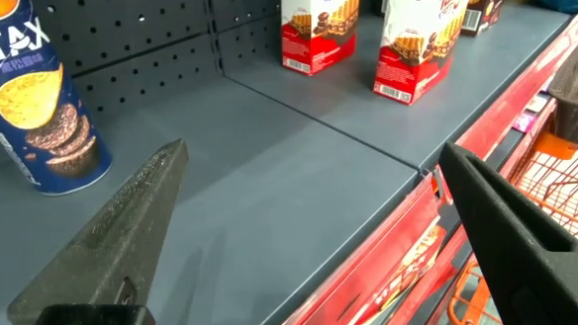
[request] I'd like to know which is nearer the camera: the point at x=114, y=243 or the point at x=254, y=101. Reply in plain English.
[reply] The point at x=114, y=243 is in front.
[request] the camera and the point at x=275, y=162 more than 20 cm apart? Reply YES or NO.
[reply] YES
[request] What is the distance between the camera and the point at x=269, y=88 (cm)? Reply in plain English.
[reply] I'd say 39.8 cm.
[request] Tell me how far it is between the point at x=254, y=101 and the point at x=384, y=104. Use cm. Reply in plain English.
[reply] Approximately 14.6 cm.
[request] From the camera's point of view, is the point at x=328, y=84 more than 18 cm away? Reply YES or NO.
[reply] YES
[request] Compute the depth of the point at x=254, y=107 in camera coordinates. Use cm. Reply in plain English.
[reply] The camera is 36.4 cm from the point at x=254, y=107.
